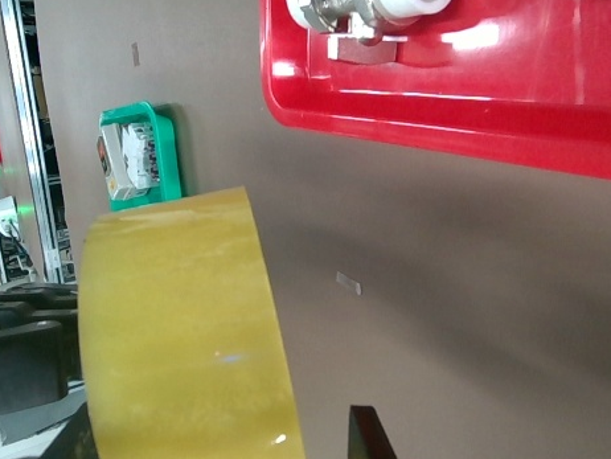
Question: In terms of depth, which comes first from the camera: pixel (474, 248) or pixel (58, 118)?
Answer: pixel (474, 248)

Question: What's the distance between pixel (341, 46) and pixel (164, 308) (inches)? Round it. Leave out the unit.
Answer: 9

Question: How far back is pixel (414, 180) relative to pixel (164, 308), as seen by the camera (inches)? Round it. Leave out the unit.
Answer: 8

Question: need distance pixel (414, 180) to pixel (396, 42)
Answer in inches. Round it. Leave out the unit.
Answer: 3

